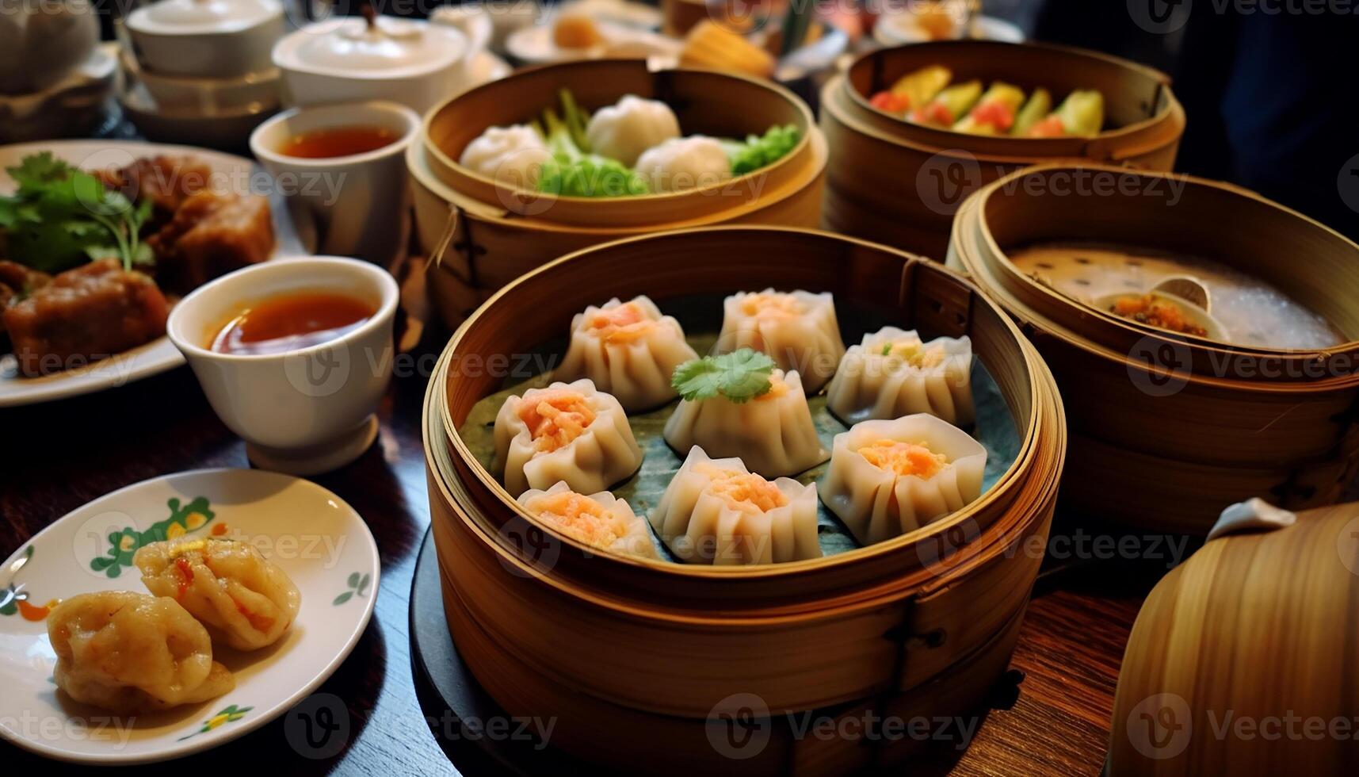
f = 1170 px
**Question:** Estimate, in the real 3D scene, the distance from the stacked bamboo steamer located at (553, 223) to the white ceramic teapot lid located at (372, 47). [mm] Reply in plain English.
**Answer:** approx 196 millimetres

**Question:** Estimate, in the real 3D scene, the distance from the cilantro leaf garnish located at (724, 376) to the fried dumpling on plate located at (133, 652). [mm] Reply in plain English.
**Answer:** approx 199 millimetres

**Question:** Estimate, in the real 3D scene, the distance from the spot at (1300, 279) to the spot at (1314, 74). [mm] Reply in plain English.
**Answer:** approx 162 millimetres

